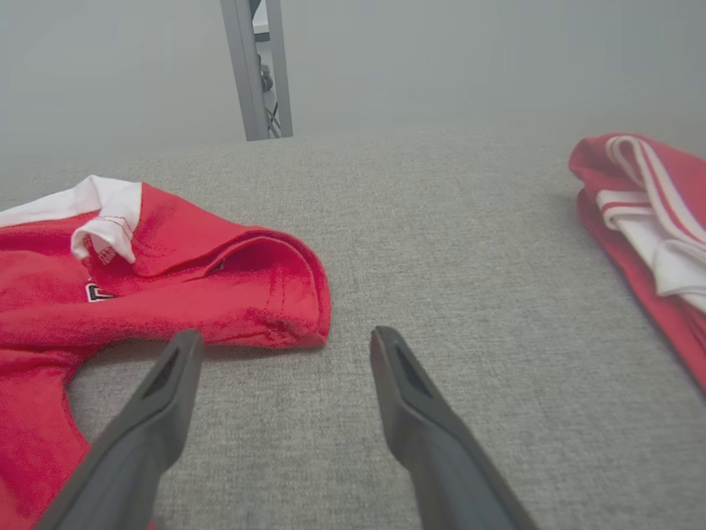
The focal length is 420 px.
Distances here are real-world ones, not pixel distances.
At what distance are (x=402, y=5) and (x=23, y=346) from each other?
582mm

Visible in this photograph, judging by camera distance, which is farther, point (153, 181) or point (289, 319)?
point (153, 181)

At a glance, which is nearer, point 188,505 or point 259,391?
point 188,505

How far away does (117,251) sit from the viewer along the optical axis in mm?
158

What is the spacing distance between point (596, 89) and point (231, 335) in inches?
26.87

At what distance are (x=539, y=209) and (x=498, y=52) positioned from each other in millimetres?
464

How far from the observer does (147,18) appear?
0.502 meters

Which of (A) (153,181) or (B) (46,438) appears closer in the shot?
(B) (46,438)

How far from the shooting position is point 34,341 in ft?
0.419

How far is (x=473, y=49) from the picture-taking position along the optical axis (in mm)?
593

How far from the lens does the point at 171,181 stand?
26.6cm

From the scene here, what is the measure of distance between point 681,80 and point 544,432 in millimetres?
711

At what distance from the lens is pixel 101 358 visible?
0.141m

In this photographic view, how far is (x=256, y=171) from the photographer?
275 mm

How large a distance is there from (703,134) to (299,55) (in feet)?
1.465

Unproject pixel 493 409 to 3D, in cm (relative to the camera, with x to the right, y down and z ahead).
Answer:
(4.1, 4.3, 13.3)

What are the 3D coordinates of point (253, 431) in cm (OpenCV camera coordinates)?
(-3.0, 5.1, 12.3)

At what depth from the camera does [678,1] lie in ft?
1.884

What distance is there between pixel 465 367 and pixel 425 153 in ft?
0.594

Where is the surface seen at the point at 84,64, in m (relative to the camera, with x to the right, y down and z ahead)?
(-0.366, -0.277, 0.519)

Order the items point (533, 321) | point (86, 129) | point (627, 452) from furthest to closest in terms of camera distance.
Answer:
point (86, 129)
point (533, 321)
point (627, 452)

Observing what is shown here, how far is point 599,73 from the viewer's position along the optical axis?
627mm

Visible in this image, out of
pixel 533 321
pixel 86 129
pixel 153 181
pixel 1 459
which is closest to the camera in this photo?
pixel 1 459
